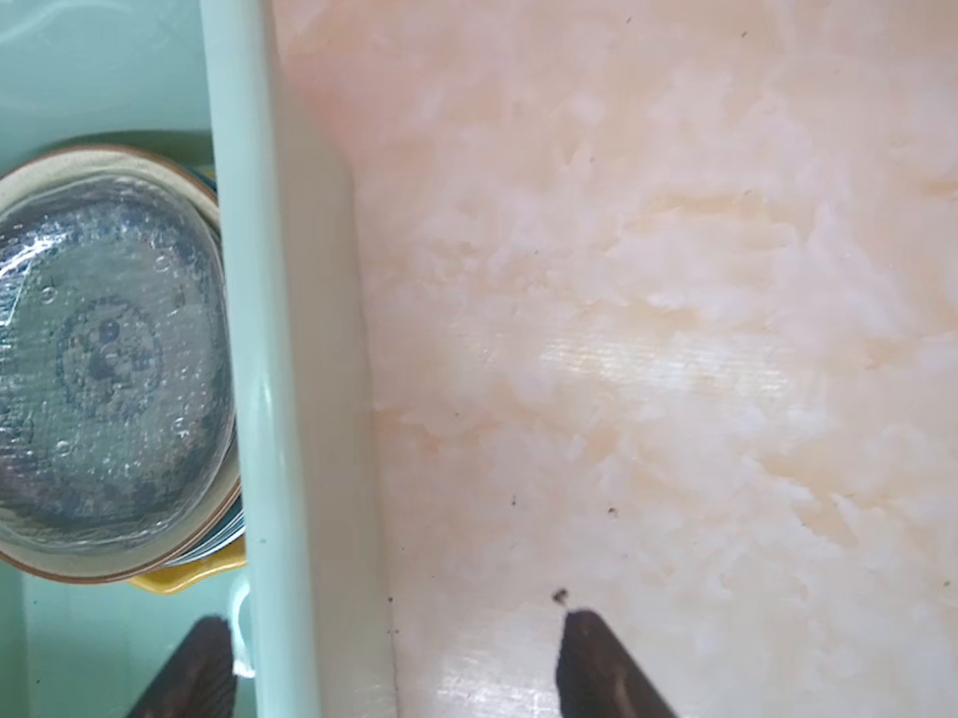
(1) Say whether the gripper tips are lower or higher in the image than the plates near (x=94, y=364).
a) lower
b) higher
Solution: a
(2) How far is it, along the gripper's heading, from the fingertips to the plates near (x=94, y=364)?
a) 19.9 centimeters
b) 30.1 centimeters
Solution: a
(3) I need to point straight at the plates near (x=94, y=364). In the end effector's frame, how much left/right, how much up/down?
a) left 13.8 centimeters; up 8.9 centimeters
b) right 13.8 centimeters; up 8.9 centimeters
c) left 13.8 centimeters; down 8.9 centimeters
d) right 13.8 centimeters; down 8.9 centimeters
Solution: c
